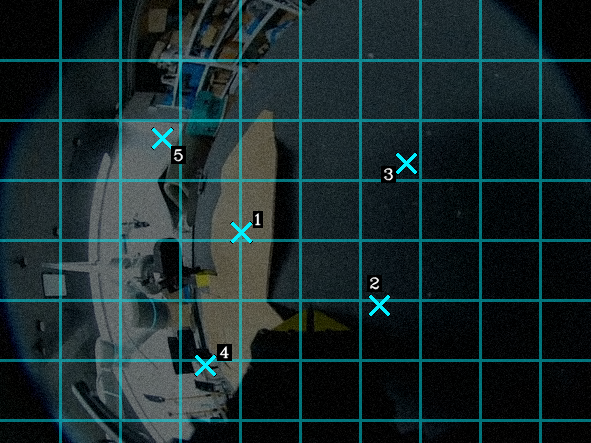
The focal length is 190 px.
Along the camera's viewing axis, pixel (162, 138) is 2327 mm out.
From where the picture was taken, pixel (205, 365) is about 2172 mm away.
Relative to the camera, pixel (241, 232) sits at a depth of 188 mm.
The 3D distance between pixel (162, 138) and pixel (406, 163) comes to 3797 mm.
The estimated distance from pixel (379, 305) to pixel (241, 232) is 156 mm.
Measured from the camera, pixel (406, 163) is 60 mm away.
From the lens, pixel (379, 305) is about 68 mm away.
